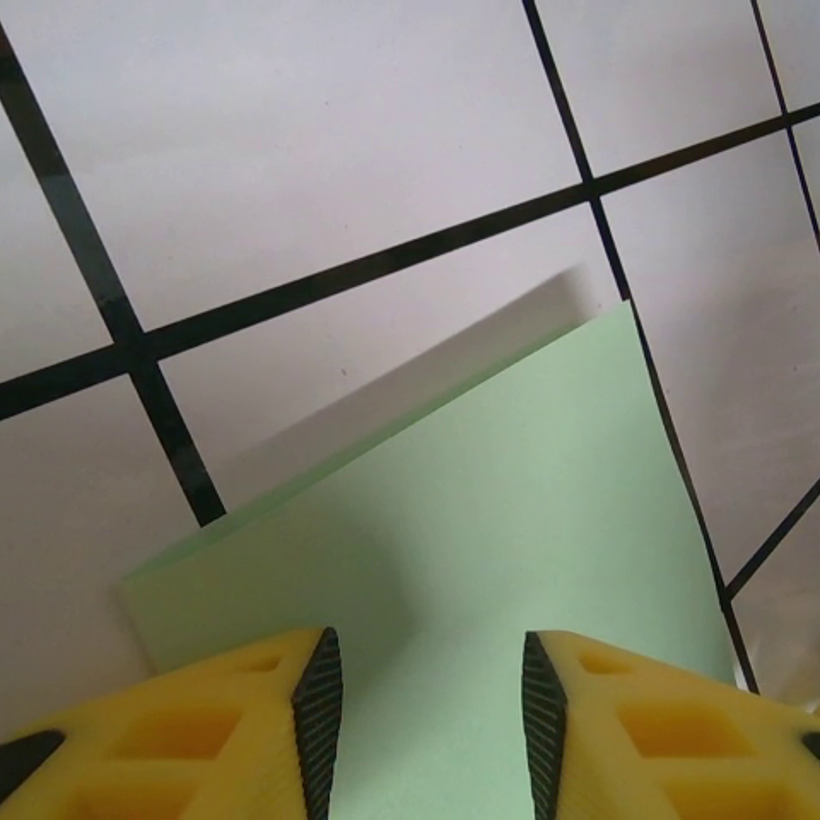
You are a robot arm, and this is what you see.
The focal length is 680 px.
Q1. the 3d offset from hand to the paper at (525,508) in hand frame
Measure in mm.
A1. I'd say 17 millimeters right, 2 millimeters up and 35 millimeters forward.

